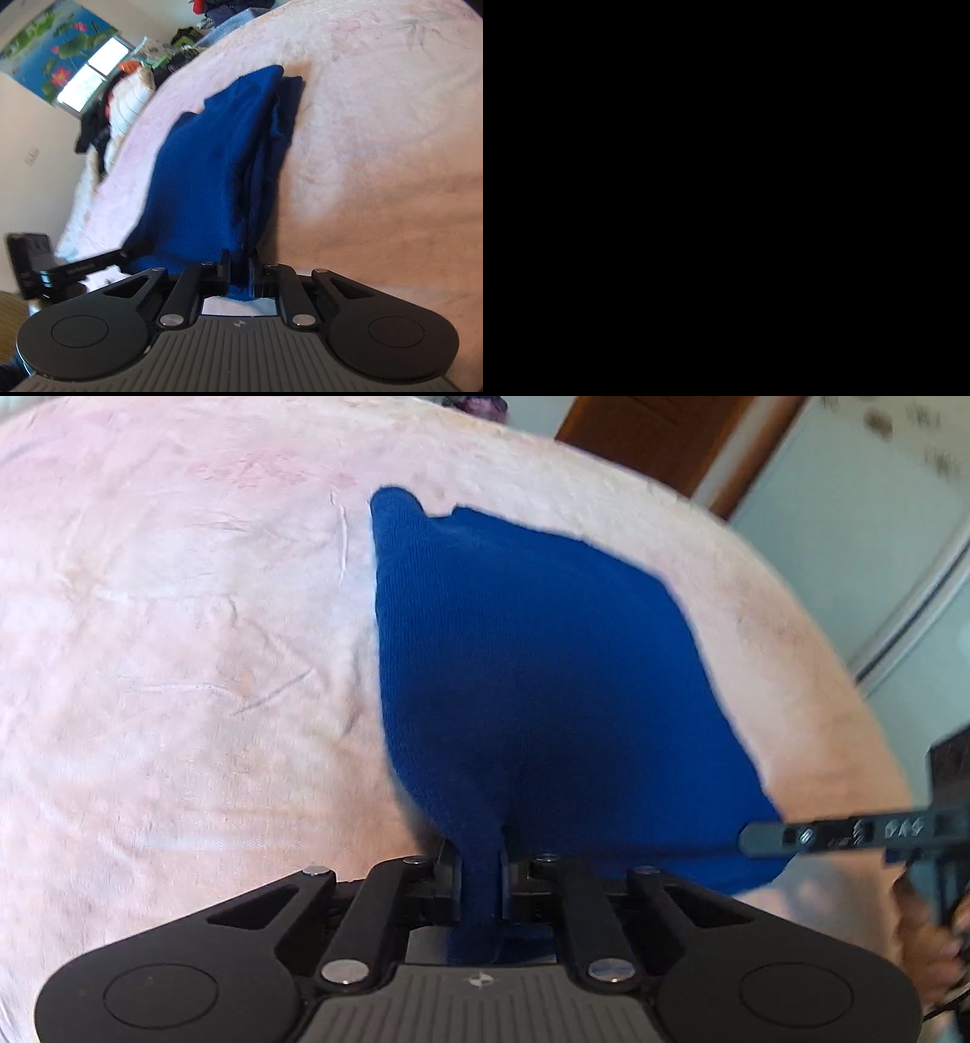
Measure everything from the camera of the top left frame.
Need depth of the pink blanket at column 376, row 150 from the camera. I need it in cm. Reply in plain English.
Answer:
Along the camera's viewing axis, the pink blanket at column 376, row 150 is 13.2 centimetres out.
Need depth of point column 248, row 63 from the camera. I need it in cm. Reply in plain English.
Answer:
Along the camera's viewing axis, point column 248, row 63 is 35.2 centimetres out.
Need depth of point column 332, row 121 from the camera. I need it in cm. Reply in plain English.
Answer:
Along the camera's viewing axis, point column 332, row 121 is 17.1 centimetres out.
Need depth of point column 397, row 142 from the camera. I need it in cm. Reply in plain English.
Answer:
Along the camera's viewing axis, point column 397, row 142 is 12.3 centimetres out.
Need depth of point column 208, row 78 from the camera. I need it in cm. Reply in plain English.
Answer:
Along the camera's viewing axis, point column 208, row 78 is 45.2 centimetres out.
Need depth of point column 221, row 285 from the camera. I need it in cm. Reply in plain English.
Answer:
Along the camera's viewing axis, point column 221, row 285 is 8.7 centimetres out.
